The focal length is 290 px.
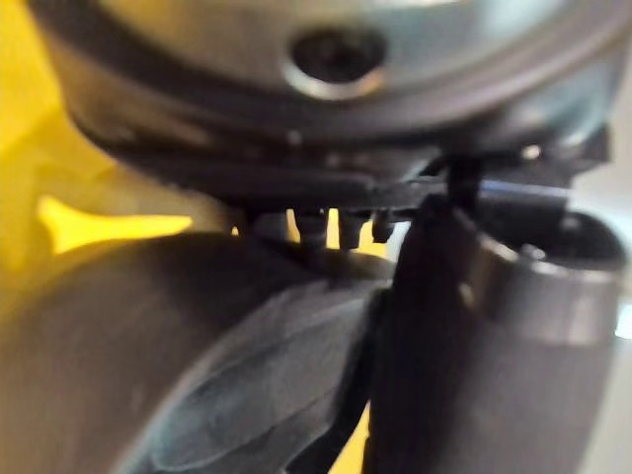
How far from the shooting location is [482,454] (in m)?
0.043

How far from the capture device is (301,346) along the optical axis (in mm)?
80

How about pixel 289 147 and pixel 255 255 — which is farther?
pixel 255 255

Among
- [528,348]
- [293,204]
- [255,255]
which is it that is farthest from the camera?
[255,255]

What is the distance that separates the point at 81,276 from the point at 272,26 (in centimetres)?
6.9

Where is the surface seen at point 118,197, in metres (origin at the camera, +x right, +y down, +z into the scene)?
(-0.072, -0.019, 0.100)

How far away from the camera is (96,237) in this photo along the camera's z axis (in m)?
0.100

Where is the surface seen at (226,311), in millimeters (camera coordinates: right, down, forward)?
(-30, 17, 85)

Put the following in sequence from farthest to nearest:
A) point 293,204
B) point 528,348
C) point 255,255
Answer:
1. point 255,255
2. point 293,204
3. point 528,348

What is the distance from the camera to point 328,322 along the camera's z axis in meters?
0.078

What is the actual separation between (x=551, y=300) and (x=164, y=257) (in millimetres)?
102

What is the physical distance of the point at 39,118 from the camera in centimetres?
12.0

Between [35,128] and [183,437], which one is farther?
[35,128]

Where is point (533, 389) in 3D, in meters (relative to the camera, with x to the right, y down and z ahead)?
(0.028, 0.019, 0.041)

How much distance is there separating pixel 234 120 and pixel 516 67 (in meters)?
0.039

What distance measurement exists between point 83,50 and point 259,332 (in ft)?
0.221

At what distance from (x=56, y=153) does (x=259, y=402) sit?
13.5cm

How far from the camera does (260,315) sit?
0.278 ft

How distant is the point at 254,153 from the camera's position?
0.166 ft

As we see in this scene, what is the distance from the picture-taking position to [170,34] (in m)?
0.036

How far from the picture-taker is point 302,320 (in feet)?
0.252

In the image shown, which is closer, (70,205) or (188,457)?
(188,457)
